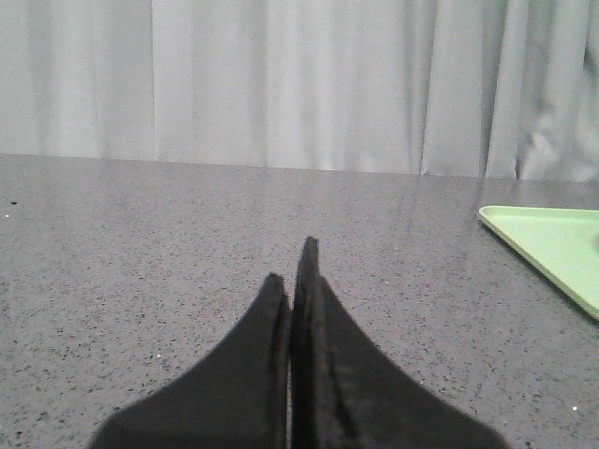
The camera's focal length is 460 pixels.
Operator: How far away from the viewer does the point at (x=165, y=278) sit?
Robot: approximately 36.7 cm
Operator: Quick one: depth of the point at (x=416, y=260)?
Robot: approximately 42.8 cm
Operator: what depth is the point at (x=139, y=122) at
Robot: approximately 74.0 cm
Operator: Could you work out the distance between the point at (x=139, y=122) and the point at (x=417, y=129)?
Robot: approximately 45.3 cm
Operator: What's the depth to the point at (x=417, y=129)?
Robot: approximately 76.3 cm
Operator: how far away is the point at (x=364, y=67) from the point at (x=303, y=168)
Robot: approximately 18.9 cm
